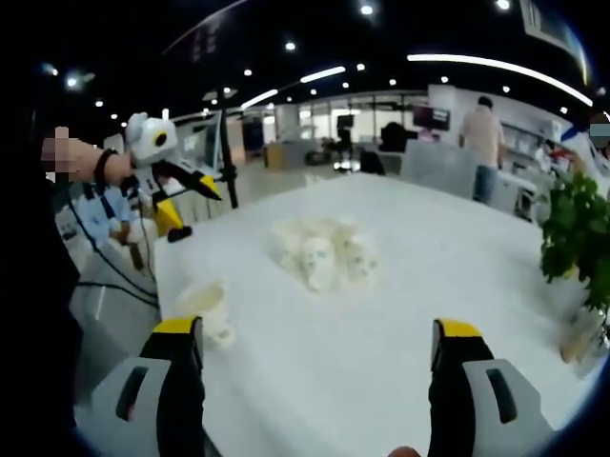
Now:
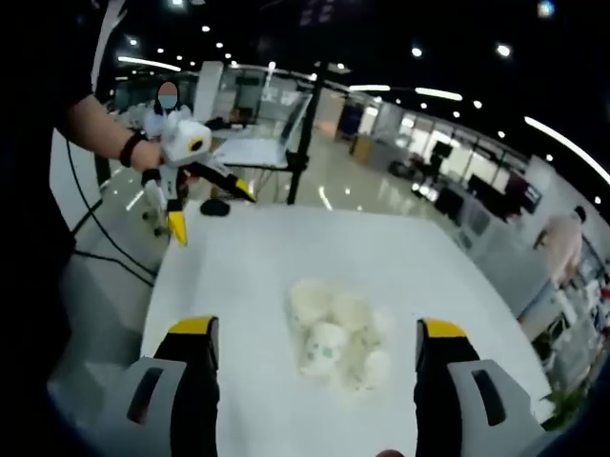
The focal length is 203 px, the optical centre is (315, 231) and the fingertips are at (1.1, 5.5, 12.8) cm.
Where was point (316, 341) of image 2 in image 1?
[311, 252]
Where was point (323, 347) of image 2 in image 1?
[317, 252]
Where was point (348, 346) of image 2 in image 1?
[335, 246]
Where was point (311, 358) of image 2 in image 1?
[312, 266]
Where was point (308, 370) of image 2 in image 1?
[312, 279]
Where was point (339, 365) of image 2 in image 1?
[337, 262]
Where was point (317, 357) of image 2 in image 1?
[316, 262]
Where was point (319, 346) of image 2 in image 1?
[314, 253]
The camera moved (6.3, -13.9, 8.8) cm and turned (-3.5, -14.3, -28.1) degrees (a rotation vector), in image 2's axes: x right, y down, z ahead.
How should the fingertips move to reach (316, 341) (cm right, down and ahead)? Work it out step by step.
Same point in image 1: (311, 252)
Lens distortion: too large to triangulate
Estimated depth ≈ 28.6 cm
Right of the camera ≈ 0.2 cm
Down from the camera ≈ 17.2 cm
From the fingertips = (right, down, depth) - fingertips = (0.2, 17.2, 28.6) - (1.1, 5.5, 12.8) = (-0.9, 11.7, 15.8) cm
Would the fingertips close on that exact spot? no
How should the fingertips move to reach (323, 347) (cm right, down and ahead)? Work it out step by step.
Same point in image 1: (317, 252)
Lens distortion: too large to triangulate
Estimated depth ≈ 27.6 cm
Right of the camera ≈ 1.2 cm
Down from the camera ≈ 17.9 cm
From the fingertips = (right, down, depth) - fingertips = (1.2, 17.9, 27.6) - (1.1, 5.5, 12.8) = (0.1, 12.4, 14.8) cm
Would the fingertips close on that exact spot? no
